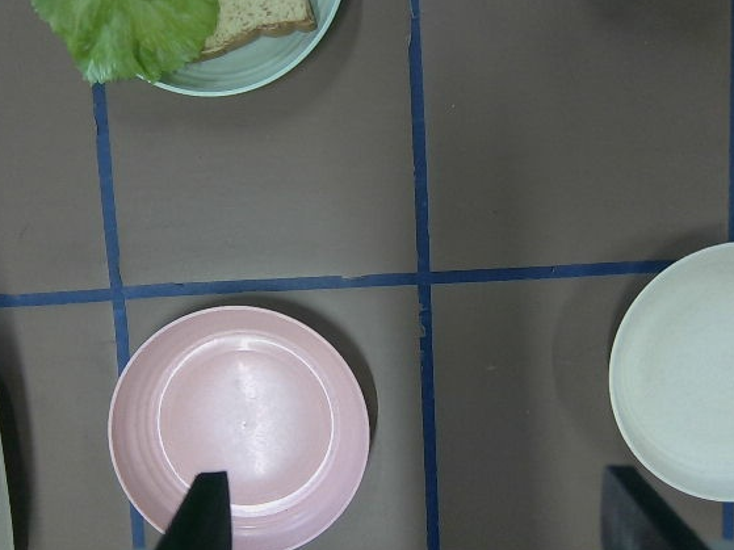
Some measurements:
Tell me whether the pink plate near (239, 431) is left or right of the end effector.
left

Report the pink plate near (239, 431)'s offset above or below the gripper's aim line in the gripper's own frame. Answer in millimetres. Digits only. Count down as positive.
116

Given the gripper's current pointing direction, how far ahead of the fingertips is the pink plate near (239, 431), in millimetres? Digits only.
323

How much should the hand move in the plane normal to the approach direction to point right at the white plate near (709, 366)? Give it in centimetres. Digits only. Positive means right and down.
25.8, 6.1

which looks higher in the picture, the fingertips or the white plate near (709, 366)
the white plate near (709, 366)

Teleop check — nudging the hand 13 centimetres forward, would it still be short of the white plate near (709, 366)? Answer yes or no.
yes

